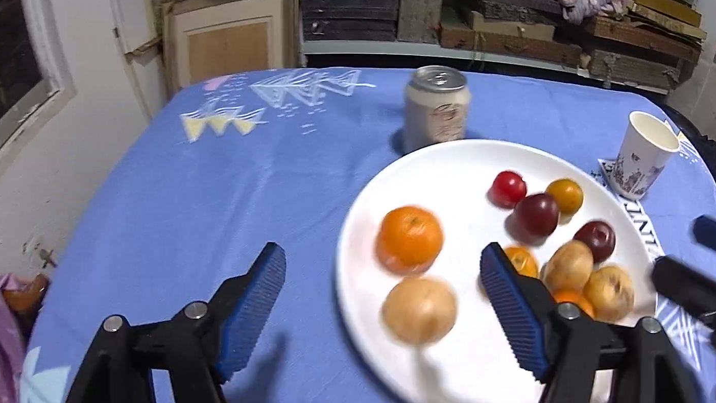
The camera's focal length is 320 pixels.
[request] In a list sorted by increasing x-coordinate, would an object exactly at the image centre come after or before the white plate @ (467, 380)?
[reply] Before
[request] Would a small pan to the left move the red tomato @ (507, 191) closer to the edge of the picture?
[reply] Yes
